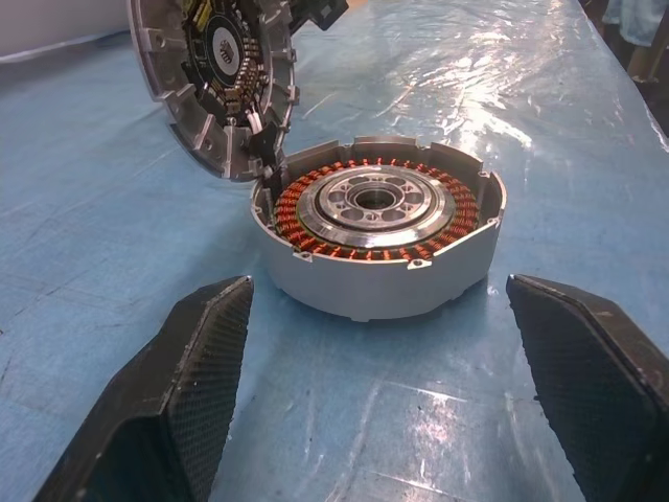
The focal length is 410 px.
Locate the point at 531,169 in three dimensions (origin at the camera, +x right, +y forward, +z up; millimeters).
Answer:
(110, 230, 48)

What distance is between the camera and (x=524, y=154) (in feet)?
0.81

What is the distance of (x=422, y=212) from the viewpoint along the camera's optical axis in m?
0.15

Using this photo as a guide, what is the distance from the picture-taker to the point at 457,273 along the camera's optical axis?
13.3 centimetres

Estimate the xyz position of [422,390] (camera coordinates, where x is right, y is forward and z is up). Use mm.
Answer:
(27, 125, -41)

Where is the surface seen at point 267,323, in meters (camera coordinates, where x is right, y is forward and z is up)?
(-0.025, 0.149, -0.025)

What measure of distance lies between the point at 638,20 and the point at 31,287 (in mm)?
1395

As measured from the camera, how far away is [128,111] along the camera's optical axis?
33.6 cm

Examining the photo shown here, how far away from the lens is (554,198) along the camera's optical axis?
20.6 centimetres

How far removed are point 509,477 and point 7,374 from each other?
158 millimetres

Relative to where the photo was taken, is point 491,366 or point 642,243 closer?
point 491,366

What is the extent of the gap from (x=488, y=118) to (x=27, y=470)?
0.30 metres

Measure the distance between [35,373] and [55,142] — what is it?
0.722 ft

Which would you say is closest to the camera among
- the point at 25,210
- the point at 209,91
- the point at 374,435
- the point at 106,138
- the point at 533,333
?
the point at 533,333

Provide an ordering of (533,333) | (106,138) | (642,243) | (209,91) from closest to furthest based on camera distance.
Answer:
(533,333)
(209,91)
(642,243)
(106,138)

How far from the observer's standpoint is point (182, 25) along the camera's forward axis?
123mm

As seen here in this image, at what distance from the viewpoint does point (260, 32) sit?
157 mm

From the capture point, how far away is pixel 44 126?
0.32 metres

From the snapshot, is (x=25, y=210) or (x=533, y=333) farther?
(x=25, y=210)

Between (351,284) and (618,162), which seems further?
(618,162)

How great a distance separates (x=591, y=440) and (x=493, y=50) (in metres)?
0.46

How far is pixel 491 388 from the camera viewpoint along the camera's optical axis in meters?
0.12

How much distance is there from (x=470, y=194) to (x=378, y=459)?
0.10 meters
